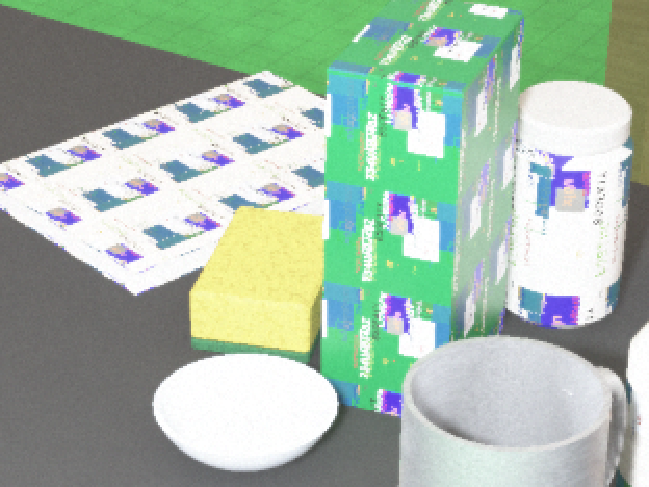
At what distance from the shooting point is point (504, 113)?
987 mm

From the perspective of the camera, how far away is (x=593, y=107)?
103.8 cm

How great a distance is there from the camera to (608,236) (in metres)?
1.048

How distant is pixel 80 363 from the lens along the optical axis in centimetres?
103.9

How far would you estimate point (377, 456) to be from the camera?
0.974 m

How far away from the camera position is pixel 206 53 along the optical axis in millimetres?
2873

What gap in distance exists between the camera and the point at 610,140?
40.26 inches

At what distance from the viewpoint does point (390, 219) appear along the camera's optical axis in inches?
37.47

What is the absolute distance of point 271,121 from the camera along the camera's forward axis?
1.246m

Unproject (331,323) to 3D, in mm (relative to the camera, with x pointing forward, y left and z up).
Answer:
(990, -3, -38)
